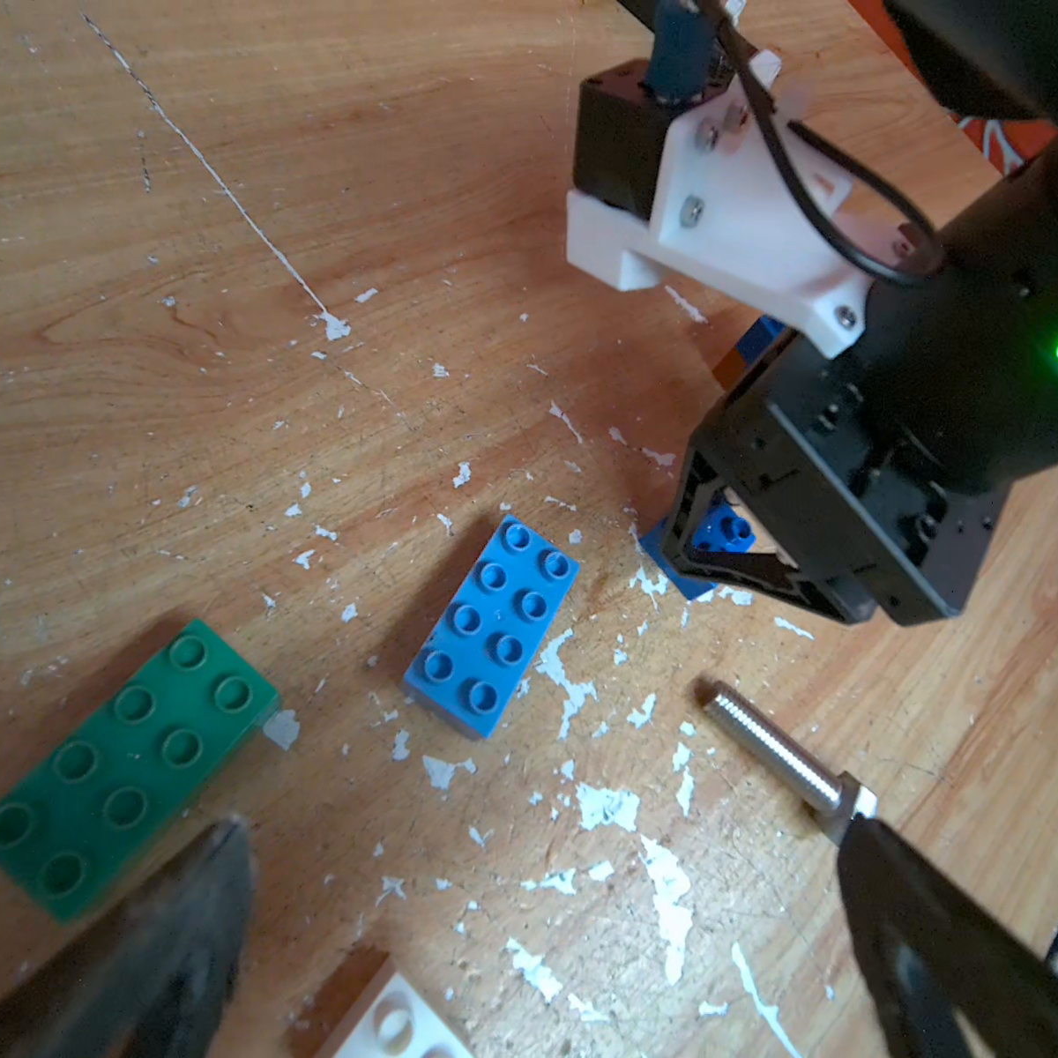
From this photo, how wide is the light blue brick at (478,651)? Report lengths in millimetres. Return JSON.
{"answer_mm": 32}
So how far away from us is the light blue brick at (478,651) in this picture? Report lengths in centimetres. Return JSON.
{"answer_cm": 18.7}
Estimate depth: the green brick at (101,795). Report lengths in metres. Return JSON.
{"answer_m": 0.147}
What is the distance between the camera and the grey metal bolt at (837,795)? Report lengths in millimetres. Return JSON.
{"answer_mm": 210}
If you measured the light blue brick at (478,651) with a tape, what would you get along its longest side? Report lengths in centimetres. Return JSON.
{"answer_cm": 6.4}
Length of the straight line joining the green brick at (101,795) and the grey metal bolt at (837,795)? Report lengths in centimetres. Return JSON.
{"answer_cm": 22.6}
